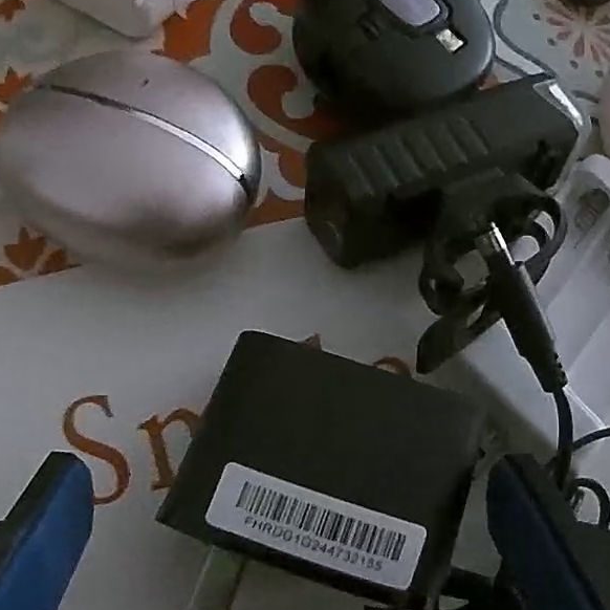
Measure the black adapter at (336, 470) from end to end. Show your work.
True size ≈ 5.1 cm
Opposite edges: (201, 424), (462, 513)
Size in pixels = √((462 - 201)² + (513 - 424)²) = 276 px
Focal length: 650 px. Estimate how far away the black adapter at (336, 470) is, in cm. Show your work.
Depth = focal length × true size / size in pixels = 650 × 5.1 / 276 = 12.0 cm
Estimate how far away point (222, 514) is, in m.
0.11
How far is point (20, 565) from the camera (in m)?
0.08
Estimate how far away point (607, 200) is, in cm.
15.7
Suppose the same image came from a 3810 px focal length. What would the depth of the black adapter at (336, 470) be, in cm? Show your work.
Depth = focal length × true size / size in pixels = 3810 × 5.1 / 276 = 70.4 cm
